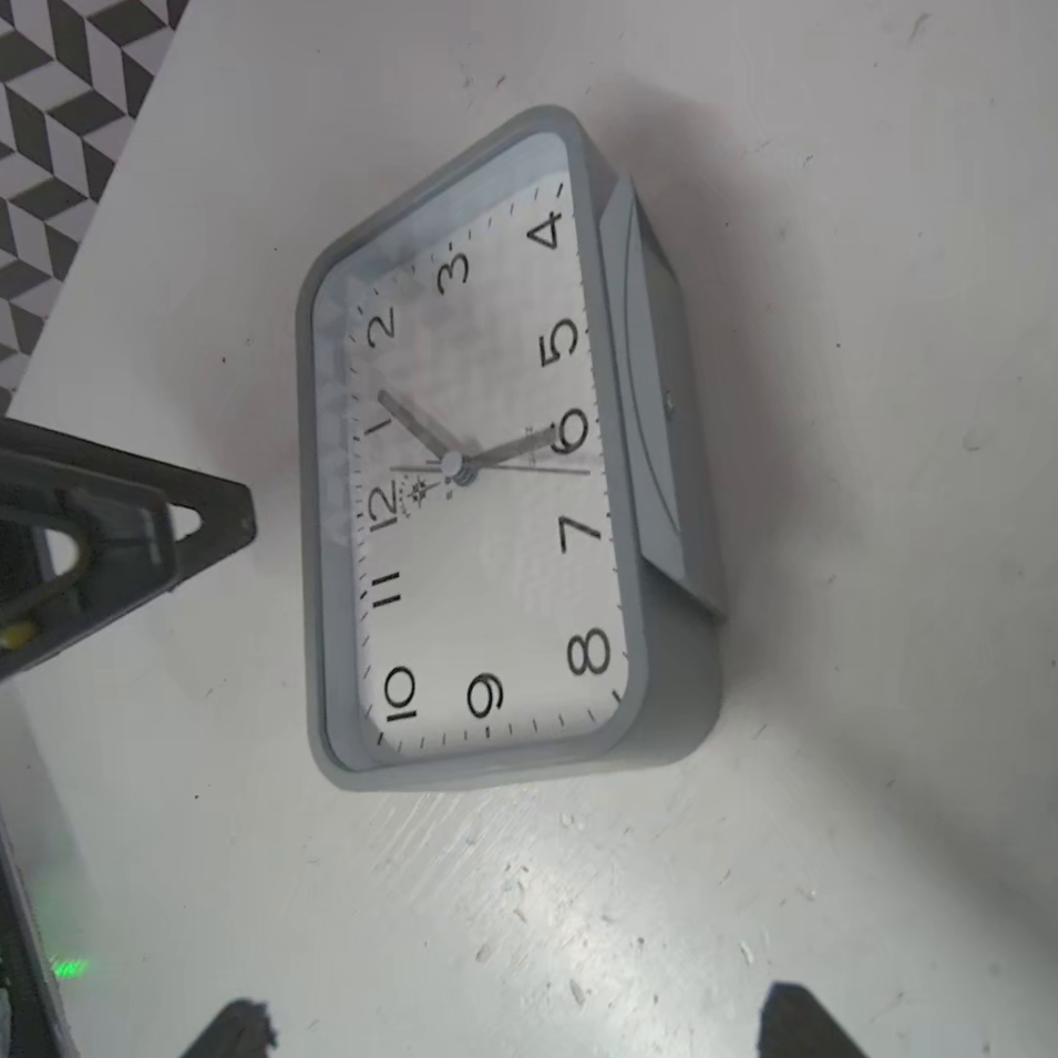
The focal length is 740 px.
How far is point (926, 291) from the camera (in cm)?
16.4
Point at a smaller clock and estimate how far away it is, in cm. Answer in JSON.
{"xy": [513, 573], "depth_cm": 17.7}
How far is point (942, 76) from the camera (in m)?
0.17
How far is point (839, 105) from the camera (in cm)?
18.1
